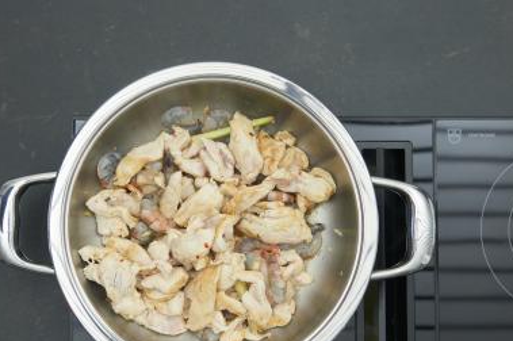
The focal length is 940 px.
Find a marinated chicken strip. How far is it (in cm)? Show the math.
Location: (276, 225)
Opposite edges: (237, 223), (309, 229)
Apparent size = sqrt((309 - 237)**2 + (229 - 223)**2) = 72 px
True size ~ 6.8 cm
Distance from the camera = focal length * true size / apparent size = 940 * 6.8 / 72 = 88.8 cm
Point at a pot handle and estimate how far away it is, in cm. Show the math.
Location: (414, 229)
Opposite edges: (410, 272), (412, 186)
Apparent size = sqrt((412 - 410)**2 + (272 - 186)**2) = 86 px
True size ~ 8.0 cm
Distance from the camera = focal length * true size / apparent size = 940 * 8.0 / 86 = 87.4 cm
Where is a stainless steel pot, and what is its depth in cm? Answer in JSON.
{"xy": [325, 269], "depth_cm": 92.4}
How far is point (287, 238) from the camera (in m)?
0.893
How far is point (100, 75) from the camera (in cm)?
107.3
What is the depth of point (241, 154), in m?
0.902
